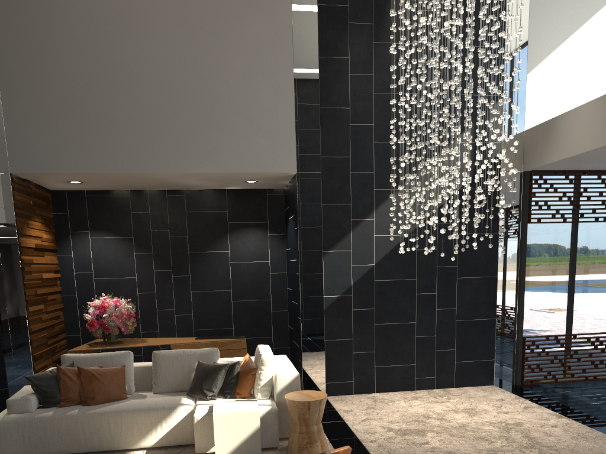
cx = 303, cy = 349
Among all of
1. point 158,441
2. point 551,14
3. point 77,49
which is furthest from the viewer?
point 551,14

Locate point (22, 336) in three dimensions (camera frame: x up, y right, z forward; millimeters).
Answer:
(149, -3270, 5943)

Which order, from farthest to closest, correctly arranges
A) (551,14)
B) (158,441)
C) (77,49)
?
(551,14) > (77,49) > (158,441)

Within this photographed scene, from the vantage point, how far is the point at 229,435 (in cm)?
443

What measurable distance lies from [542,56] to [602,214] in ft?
7.04

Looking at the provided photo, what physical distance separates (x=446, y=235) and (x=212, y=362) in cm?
341

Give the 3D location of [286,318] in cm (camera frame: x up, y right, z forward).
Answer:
(47, -25, 768)

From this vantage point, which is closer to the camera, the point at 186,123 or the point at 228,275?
the point at 186,123

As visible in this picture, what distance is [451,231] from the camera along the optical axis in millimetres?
6523

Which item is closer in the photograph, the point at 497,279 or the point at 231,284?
the point at 497,279

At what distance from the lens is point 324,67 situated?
5976 mm

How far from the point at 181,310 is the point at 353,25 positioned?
13.9 ft

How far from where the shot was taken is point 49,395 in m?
4.85

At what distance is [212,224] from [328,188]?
1961 millimetres

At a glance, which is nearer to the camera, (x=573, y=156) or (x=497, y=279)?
(x=573, y=156)

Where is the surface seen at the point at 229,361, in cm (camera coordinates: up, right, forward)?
(-13, -80, 561)

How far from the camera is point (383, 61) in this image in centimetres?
607

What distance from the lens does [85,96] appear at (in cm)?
565

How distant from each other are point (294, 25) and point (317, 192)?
1863 millimetres

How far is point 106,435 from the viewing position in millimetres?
4743

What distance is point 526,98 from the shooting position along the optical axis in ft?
21.0

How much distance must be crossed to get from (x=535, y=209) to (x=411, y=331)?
2215 millimetres

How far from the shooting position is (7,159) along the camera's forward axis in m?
5.63
